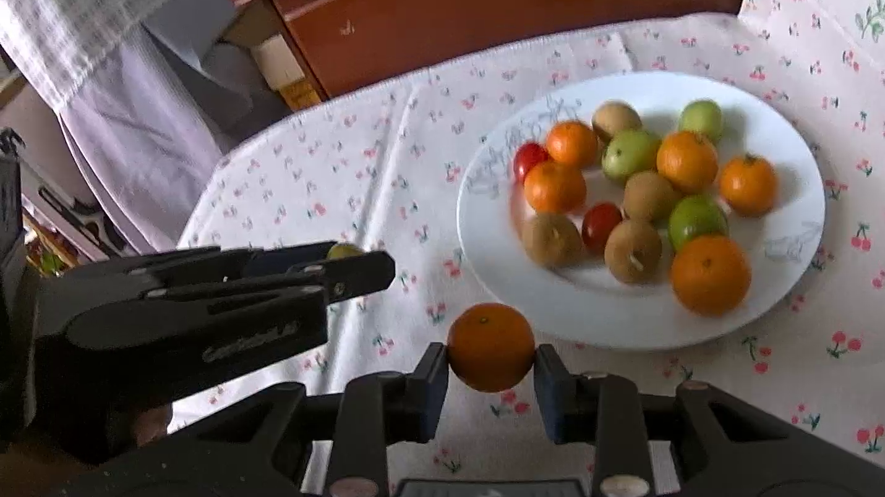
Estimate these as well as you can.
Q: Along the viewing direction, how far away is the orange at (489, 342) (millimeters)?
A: 127 mm
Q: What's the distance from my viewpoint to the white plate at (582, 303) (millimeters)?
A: 206 mm
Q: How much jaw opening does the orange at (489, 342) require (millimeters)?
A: 25 mm
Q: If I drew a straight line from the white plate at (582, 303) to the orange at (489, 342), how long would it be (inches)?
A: 3 in
